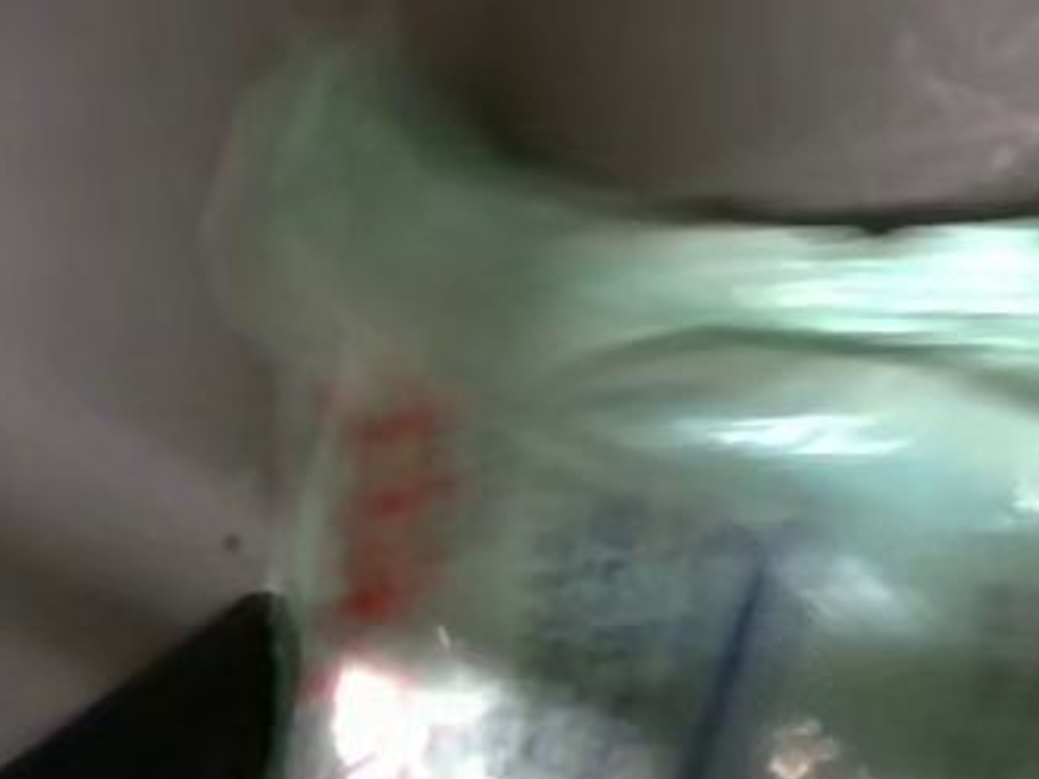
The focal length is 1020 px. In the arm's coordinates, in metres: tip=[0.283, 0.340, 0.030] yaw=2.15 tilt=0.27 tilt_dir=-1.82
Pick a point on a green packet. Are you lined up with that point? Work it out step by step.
Green packet: at (762, 505)
Spot straight below the gripper: (626, 650)
Error right in the picture: about 0.012 m
Error up in the picture: about 0.016 m
Picture right, in the arm's axes = (cos(yaw), sin(yaw)) = (cos(2.15), sin(2.15)) = (-0.547, 0.837)
Picture up, in the arm's axes = (-sin(yaw), cos(yaw)) = (-0.837, -0.547)
Move = error right * picture right + error up * picture up = 0.012 * (-0.547, 0.837) + 0.016 * (-0.837, -0.547) = (-0.020, 0.001) m
New position = tip + move = (0.283, 0.340) + (-0.020, 0.001) = (0.263, 0.341) m
Distance to move = sqrt((-0.020)^2 + 0.001^2) = 0.02002 m
Lined up (within 0.02 m)? 0.02002 >= 0.02, so no
